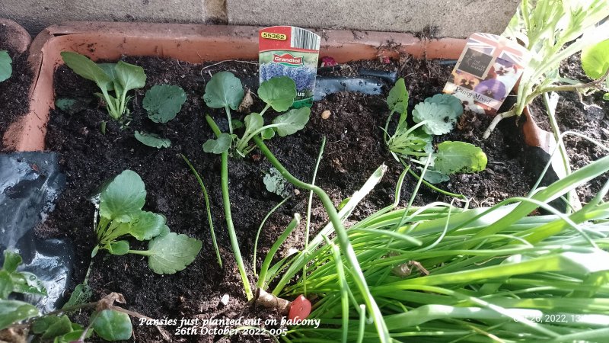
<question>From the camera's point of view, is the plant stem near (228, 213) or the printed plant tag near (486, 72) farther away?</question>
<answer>The printed plant tag</answer>
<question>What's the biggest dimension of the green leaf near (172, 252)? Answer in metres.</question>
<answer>0.053 metres</answer>
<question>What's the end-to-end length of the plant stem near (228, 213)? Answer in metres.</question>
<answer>0.174 metres</answer>
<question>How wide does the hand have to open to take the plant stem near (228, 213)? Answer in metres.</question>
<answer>0.006 metres</answer>
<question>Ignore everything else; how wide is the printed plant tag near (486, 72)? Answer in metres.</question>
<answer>0.071 metres</answer>
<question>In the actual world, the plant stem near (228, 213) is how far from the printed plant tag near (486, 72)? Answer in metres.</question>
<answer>0.335 metres</answer>
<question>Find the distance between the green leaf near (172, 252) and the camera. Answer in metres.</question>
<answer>0.548 metres</answer>
